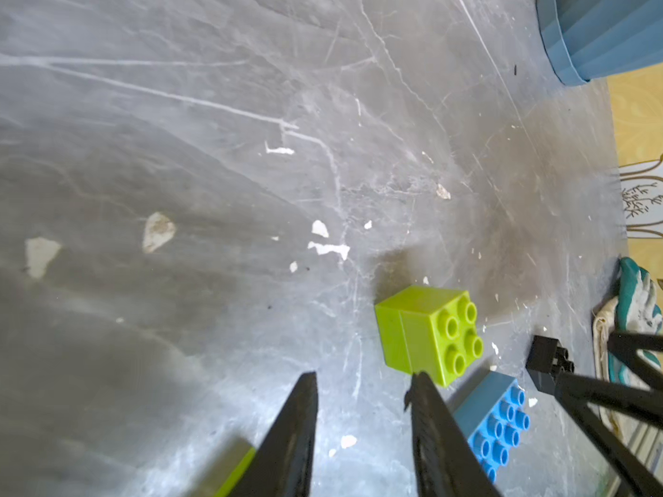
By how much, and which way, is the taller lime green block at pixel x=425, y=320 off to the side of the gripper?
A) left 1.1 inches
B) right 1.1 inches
B
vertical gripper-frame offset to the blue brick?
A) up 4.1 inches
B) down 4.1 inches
B
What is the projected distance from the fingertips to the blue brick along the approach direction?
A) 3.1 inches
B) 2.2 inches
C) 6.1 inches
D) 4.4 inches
B
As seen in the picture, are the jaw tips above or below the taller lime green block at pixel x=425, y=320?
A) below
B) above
A
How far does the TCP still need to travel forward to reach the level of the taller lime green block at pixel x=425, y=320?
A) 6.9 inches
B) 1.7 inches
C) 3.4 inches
B
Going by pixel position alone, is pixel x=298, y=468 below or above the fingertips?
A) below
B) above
A
